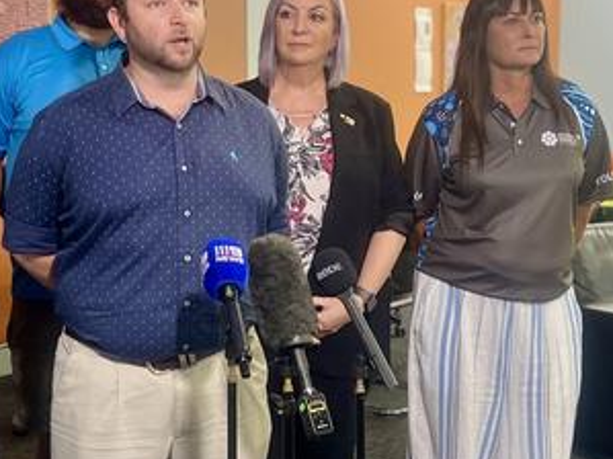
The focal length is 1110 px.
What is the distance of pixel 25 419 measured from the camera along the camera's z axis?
4.31 meters

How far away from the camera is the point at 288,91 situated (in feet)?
8.08

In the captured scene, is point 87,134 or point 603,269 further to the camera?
point 603,269

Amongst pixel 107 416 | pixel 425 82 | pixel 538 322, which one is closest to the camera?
pixel 107 416

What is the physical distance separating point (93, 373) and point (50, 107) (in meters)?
0.48

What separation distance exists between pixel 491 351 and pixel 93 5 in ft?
4.02

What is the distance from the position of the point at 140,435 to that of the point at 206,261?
365 millimetres

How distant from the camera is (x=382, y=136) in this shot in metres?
2.52

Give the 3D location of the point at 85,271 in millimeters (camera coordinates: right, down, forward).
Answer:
(-386, 73, 1932)

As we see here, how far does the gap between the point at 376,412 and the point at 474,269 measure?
7.74 feet

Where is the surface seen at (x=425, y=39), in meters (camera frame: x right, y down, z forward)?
(0.84, -1.34, 7.83)

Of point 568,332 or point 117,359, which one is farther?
point 568,332

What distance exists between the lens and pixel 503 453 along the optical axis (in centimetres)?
254

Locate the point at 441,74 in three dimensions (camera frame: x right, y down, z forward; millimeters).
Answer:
(987, -1128, 8054)

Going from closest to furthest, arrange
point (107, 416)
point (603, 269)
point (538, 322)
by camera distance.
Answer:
point (107, 416) → point (538, 322) → point (603, 269)

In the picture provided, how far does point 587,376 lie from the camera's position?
423 cm

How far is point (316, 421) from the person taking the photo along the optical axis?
5.25 ft

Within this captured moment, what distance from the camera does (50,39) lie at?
263 cm

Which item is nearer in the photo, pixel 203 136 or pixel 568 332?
pixel 203 136

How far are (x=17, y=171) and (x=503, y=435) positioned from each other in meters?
1.26

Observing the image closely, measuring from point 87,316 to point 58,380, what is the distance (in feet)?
0.47

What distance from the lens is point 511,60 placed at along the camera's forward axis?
97.9 inches

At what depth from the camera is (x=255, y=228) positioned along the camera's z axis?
6.68 ft
